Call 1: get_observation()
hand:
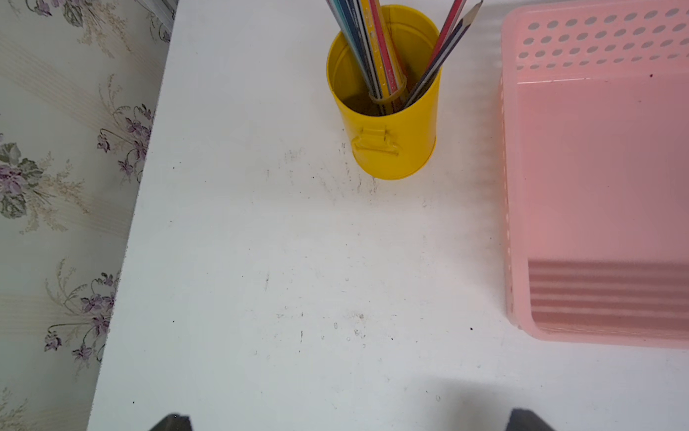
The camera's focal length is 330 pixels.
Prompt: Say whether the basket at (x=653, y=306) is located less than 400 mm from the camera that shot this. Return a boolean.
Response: true

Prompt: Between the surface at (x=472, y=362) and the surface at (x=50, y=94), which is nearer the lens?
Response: It looks like the surface at (x=472, y=362) is nearer.

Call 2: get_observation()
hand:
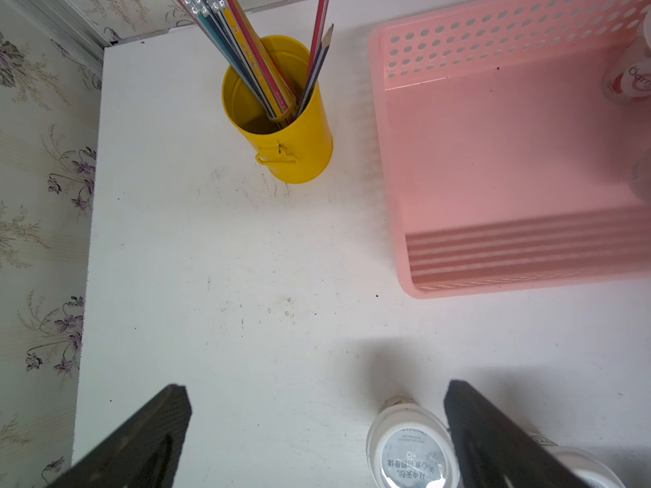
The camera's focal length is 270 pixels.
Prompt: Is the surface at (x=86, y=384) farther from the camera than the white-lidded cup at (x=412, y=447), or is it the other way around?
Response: Looks like the surface at (x=86, y=384).

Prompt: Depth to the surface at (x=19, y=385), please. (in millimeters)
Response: Somewhere near 330 mm.

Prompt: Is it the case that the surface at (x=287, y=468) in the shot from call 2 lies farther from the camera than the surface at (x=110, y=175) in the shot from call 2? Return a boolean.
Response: false

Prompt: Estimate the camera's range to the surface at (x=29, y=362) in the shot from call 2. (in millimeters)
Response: Depth: 343 mm.

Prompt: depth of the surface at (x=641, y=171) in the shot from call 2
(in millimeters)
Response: 288 mm or so.

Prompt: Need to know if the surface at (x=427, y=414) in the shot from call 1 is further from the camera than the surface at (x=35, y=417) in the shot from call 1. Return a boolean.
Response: false

